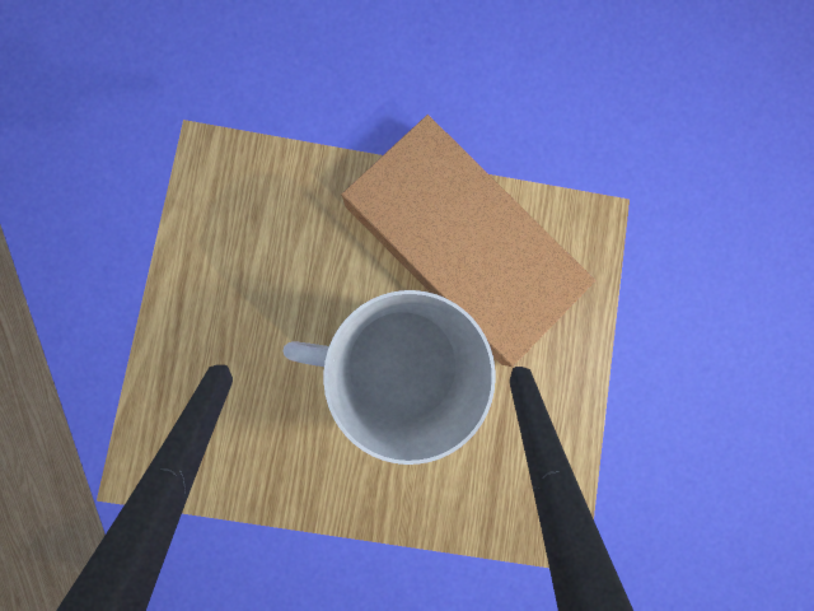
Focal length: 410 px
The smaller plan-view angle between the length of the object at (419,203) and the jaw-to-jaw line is 45 deg.
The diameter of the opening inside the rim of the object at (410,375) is 8.4 cm.
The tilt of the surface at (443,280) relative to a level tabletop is 0 deg.
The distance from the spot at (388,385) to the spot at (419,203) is 13.8 cm.
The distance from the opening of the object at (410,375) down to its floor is 10.5 cm.
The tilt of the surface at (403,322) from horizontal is 0 deg.
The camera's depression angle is 84 deg.
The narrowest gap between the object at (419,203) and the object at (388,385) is 1.2 cm.
